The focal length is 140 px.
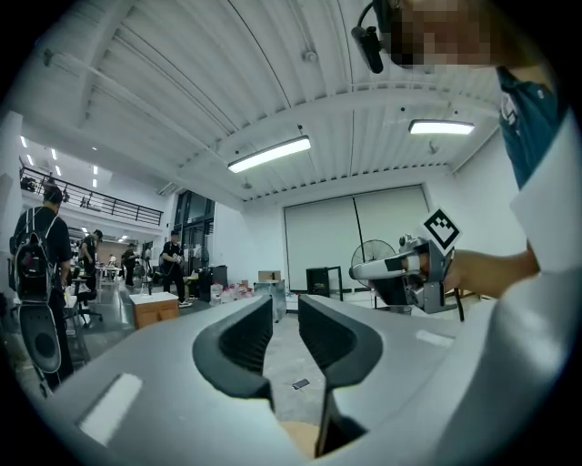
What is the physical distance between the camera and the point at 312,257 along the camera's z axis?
3241 mm

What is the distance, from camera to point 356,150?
6.761ft

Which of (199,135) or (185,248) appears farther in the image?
(185,248)

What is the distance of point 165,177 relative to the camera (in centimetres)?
184.8

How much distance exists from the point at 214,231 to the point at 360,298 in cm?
454.3

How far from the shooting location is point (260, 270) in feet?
11.198

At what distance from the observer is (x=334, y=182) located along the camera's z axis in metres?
3.049

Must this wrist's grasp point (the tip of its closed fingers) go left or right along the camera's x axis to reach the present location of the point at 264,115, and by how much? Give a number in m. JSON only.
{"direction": "left", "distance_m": 0.302}

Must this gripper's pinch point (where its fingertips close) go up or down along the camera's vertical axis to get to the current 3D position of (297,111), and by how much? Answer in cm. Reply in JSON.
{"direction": "up", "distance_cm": 143.4}

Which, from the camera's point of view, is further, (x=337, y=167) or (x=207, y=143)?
(x=337, y=167)

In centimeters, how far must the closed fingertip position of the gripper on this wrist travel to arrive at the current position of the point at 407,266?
17.8

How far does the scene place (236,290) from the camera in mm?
2784

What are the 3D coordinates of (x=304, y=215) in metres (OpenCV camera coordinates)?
(0.410, -0.410, 3.480)

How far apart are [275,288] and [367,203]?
2858mm

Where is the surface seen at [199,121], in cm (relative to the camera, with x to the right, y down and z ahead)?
(-111.9, -138.8, 127.1)

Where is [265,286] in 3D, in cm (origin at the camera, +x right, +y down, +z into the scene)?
(-47.2, 112.8, 266.5)

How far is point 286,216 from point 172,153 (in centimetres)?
284.4

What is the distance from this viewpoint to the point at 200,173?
2310mm

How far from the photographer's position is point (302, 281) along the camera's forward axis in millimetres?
3210

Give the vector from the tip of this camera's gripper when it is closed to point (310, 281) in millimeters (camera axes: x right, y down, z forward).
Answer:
(422, 921, 2415)

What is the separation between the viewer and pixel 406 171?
247.4cm

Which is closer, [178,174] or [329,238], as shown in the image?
[178,174]

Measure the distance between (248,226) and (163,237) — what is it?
409.7 cm

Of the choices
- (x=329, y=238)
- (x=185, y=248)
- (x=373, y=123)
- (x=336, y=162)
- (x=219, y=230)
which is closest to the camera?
(x=373, y=123)

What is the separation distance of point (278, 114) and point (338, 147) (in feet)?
3.809

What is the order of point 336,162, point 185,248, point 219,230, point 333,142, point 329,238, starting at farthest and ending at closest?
point 185,248
point 219,230
point 329,238
point 336,162
point 333,142

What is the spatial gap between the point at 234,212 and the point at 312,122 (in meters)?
3.320
